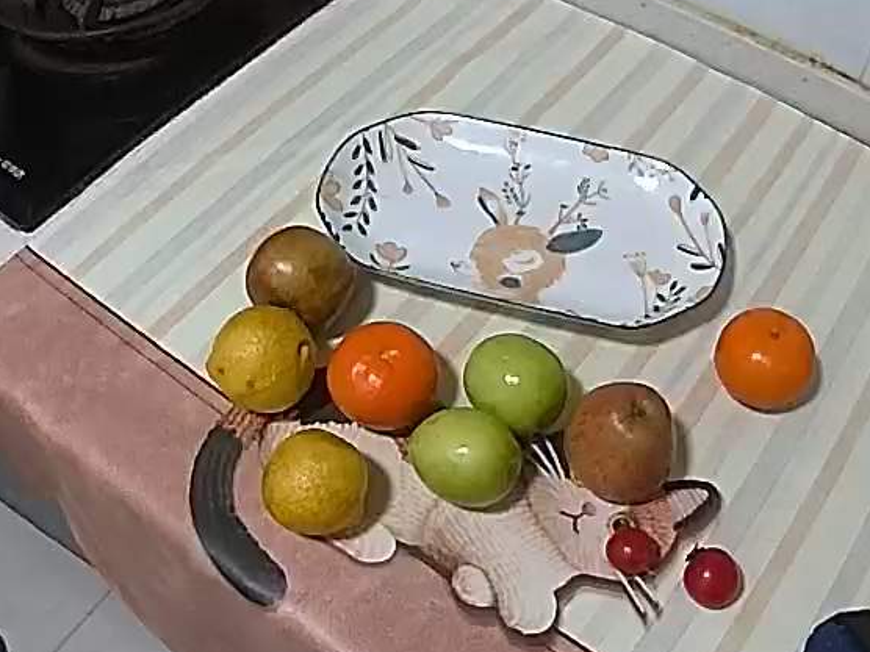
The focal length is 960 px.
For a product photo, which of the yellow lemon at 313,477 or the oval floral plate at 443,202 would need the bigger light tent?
the oval floral plate
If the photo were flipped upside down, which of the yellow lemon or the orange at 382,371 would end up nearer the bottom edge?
the orange
